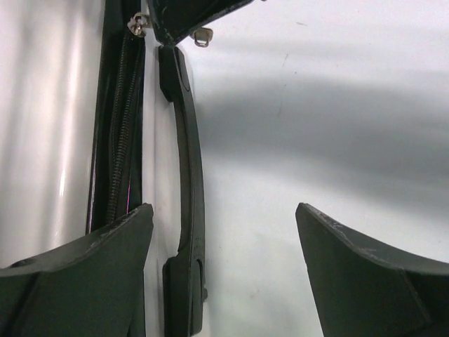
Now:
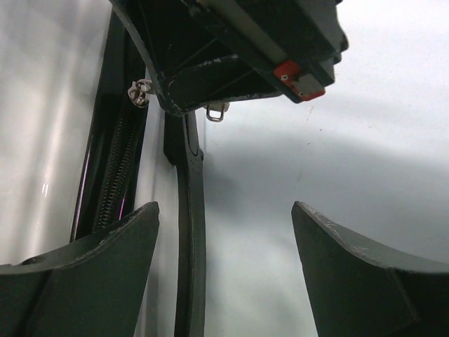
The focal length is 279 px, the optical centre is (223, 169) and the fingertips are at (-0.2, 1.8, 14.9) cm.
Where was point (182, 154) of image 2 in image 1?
[177, 86]
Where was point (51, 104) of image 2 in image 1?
[68, 43]
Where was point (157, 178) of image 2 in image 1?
[157, 117]
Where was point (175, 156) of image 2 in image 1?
[169, 90]
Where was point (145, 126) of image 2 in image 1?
[144, 64]
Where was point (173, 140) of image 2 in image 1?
[167, 77]
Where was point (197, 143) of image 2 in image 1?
[188, 80]
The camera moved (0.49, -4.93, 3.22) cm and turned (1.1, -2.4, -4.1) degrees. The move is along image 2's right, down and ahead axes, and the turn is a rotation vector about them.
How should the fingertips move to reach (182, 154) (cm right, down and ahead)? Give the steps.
Match in image 1: (177, 86)
Lens distortion: small
With the camera's turn undone = (177, 86) rotated by (-1.1, 2.4, 4.1) degrees = (195, 90)
Parallax in y = 90 - 154 = -64 px
Pixels from centre = 90 - 169 = -79 px
Depth = (focal length * move down - pixels from centre * move ahead) / parallax = (279 * (-4.93) - (-79) * 3.22) / (-64) = (-1375.47 - (-254.38)) / (-64) = -1121.09 / (-64) = 17.5 cm
Right of the camera = (x - centre x) * depth / focal length = (182 - 223) * 17.5 / 279 = -2.6 cm
Down from the camera = (y - centre y) * depth / focal length = (154 - 169) * 17.5 / 279 = -0.9 cm
Offset = (right, down, depth) - fingertips = (-2.6, -0.9, 17.5) - (-0.2, 1.8, 14.9) = (-2.4, -2.7, 2.6) cm
Between the fingers? no
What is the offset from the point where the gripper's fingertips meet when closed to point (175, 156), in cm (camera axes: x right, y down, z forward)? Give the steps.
Match in image 1: (169, 90)
Lens distortion: small
With the camera's turn undone = (169, 90) rotated by (-1.1, 2.4, 4.1) degrees = (187, 93)
Parallax in y = 93 - 156 = -63 px
Pixels from centre = 93 - 169 = -76 px
Depth = (focal length * move down - pixels from centre * move ahead) / parallax = (279 * (-4.93) - (-76) * 3.22) / (-63) = (-1375.47 - (-244.72)) / (-63) = -1130.75 / (-63) = 17.9 cm
Right of the camera = (x - centre x) * depth / focal length = (175 - 223) * 17.9 / 279 = -3.1 cm
Down from the camera = (y - centre y) * depth / focal length = (156 - 169) * 17.9 / 279 = -0.8 cm
Offset = (right, down, depth) - fingertips = (-3.1, -0.8, 17.9) - (-0.2, 1.8, 14.9) = (-2.9, -2.6, 3.0) cm
Between the fingers? no
